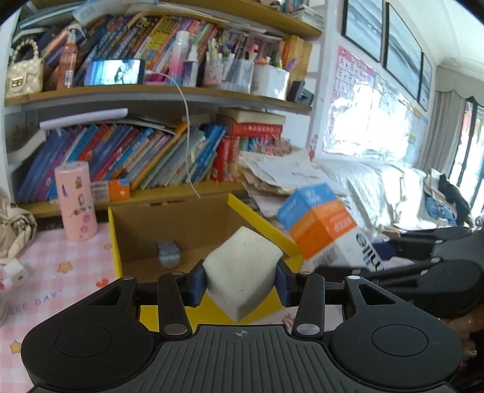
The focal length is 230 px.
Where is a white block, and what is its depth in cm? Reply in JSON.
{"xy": [241, 267], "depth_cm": 13.1}
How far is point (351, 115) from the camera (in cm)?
129.8
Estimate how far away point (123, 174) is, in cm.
57.0
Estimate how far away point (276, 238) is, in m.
0.352
